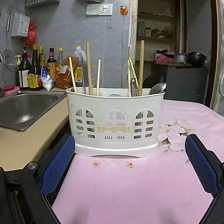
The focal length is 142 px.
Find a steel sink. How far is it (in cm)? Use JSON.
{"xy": [19, 109], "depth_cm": 60.5}
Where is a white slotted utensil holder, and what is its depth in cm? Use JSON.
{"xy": [115, 122], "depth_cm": 23.9}
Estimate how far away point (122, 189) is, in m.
0.18
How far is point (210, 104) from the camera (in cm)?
106.0
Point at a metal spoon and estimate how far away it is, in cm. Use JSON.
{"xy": [158, 88], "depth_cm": 26.4}
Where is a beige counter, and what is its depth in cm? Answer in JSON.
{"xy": [19, 148], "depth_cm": 22.7}
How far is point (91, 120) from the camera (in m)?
0.24
